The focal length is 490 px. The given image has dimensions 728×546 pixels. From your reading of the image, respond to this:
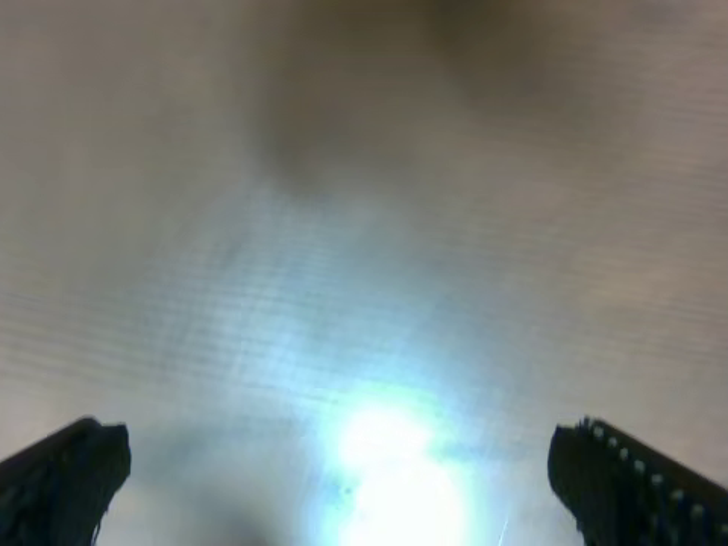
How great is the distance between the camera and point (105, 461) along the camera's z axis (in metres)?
0.093

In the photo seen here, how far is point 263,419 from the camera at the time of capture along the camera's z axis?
22.5cm

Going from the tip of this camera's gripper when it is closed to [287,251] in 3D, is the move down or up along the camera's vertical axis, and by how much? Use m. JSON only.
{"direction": "up", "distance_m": 0.043}

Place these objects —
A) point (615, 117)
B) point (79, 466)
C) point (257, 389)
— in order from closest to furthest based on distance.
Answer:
point (79, 466), point (615, 117), point (257, 389)

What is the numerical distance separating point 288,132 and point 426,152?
0.184 ft

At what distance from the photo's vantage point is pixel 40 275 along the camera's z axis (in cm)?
21.0

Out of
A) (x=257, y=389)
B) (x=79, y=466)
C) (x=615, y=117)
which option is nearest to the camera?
(x=79, y=466)

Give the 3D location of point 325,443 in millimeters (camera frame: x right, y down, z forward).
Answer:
(-18, 79, 227)

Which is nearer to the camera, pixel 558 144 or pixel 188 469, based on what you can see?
pixel 558 144

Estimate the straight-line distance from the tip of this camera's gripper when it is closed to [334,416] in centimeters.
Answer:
13.3

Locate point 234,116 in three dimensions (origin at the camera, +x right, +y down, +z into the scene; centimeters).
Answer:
(-5.2, -6.3, 19.6)

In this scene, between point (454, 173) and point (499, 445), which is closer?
point (454, 173)

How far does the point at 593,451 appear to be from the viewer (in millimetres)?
90

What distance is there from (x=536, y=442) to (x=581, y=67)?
16.0cm

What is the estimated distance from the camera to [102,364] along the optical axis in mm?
219

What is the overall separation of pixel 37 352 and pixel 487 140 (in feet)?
0.720

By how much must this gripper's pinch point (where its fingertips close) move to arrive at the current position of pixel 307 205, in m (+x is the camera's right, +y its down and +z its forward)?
(-0.018, -0.062, 0.109)

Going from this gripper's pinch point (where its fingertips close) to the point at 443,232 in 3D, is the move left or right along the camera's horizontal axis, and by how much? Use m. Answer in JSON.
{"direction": "right", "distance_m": 0.038}

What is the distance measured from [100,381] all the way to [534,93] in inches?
8.84

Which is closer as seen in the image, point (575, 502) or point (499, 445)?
point (575, 502)

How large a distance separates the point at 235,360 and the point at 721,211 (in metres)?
0.213

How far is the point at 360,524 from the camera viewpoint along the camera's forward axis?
0.777 feet

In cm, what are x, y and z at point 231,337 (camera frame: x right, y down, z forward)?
(-5.9, 2.9, 21.6)

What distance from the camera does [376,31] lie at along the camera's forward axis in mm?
190

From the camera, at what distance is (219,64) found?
0.192 metres

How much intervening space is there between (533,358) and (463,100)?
113mm

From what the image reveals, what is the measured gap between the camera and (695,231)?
0.206 meters
